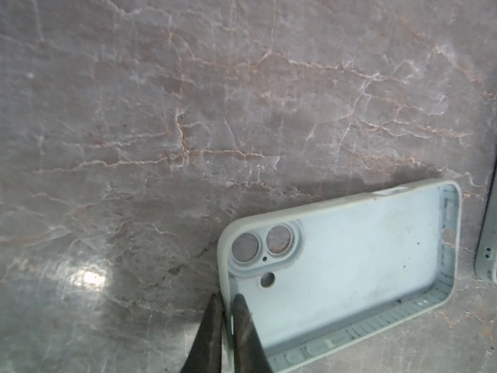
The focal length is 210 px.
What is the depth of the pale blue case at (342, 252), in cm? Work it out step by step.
Physical size: about 7.9 cm
Edge pixels: (332, 200), (361, 339)
Size in pixels = sqrt((361 - 332)^2 + (339 - 200)^2) = 142 px
Distance = focal length * physical size / size in pixels = 210 * 7.9 / 142 = 11.7 cm
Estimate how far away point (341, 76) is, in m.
0.10
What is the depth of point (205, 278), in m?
0.10
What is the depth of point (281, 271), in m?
0.10
